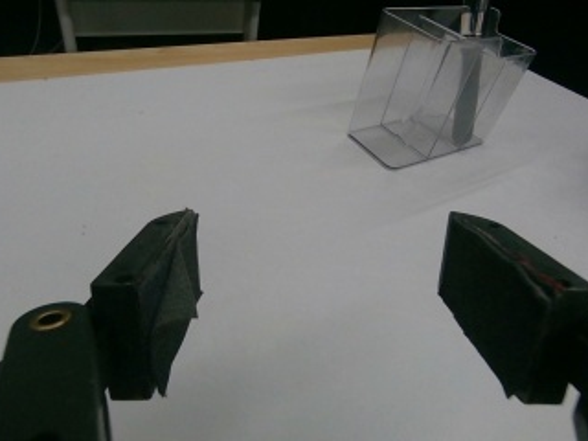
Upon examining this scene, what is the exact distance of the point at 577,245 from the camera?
0.954 ft

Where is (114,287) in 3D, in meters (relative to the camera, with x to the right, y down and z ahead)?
(-0.030, 0.011, 0.065)

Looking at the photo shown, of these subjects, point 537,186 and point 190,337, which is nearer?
point 190,337

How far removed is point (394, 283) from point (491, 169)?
0.585ft

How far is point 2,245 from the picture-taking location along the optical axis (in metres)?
0.199

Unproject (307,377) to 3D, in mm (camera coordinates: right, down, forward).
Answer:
(6, 71, 180)

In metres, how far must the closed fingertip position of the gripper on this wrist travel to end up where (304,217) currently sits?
0.146

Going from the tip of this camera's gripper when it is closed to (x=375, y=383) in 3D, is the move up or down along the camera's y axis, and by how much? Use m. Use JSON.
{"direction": "down", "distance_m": 0.069}

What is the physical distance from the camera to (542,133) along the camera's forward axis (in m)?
0.419

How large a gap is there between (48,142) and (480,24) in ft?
1.104

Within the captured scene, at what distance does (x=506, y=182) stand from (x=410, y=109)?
0.380 feet

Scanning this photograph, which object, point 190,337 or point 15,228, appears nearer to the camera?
point 190,337

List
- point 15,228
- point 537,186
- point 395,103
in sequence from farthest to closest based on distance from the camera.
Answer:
point 537,186 > point 395,103 > point 15,228

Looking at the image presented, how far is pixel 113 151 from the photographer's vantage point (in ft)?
0.892

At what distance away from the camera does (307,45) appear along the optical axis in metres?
0.546

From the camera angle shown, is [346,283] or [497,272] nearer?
[497,272]

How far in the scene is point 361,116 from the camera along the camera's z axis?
323 millimetres

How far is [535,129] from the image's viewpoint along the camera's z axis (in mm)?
421

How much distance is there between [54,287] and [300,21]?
1752 millimetres

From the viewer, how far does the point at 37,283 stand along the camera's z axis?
7.38 inches

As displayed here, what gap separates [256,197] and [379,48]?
0.141 m

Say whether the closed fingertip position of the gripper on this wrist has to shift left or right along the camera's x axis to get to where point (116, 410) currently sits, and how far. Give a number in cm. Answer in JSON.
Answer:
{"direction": "left", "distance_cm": 7.7}

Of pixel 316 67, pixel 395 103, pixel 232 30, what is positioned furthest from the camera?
pixel 232 30

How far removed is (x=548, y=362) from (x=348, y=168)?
0.247 metres

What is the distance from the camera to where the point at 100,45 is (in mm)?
1537

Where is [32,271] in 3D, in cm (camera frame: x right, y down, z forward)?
(-13.0, 2.5, 19.2)

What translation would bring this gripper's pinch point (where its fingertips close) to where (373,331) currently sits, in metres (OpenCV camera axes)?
(0.034, 0.050, 0.092)
